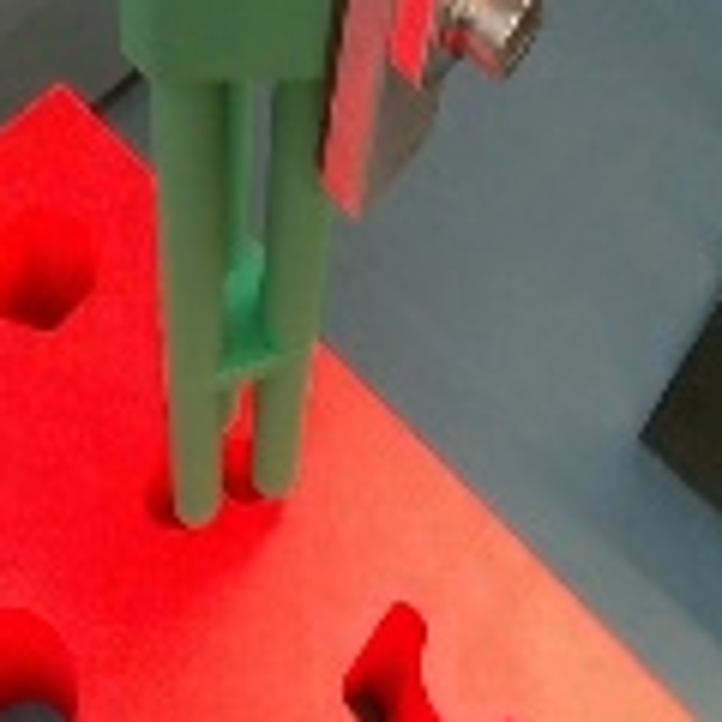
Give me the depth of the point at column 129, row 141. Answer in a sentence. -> I'd say 35.6 cm.
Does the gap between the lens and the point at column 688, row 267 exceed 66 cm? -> No.
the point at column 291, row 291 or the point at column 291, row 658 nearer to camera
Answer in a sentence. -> The point at column 291, row 291 is nearer.
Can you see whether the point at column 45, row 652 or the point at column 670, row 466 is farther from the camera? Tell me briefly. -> The point at column 670, row 466, I'd say.
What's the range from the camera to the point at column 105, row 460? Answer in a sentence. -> That's 24.3 cm.
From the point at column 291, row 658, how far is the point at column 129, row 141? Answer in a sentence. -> My estimate is 18.5 cm.
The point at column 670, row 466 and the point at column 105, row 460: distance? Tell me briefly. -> 19.3 cm or so.
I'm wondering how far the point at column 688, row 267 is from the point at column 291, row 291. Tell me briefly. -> Best guess: 24.8 cm.
